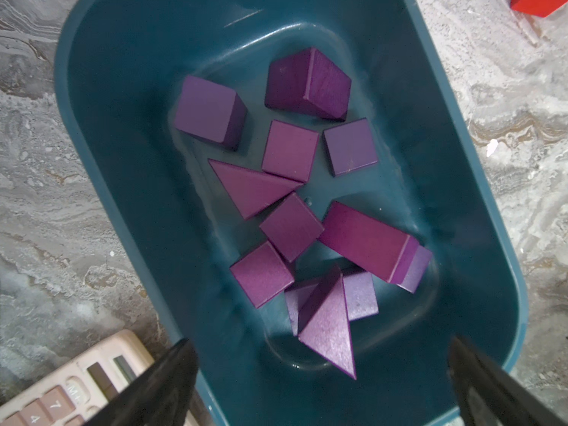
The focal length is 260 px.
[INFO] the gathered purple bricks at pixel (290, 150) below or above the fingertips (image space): Above
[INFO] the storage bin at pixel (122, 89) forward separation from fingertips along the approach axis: 9 cm
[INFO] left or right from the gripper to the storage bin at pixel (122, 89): Left
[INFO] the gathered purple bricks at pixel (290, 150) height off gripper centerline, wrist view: 5 cm up
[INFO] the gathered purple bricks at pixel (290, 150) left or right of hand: Left
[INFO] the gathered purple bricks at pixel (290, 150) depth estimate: 15 cm
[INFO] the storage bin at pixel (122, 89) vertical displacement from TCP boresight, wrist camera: 8 cm up
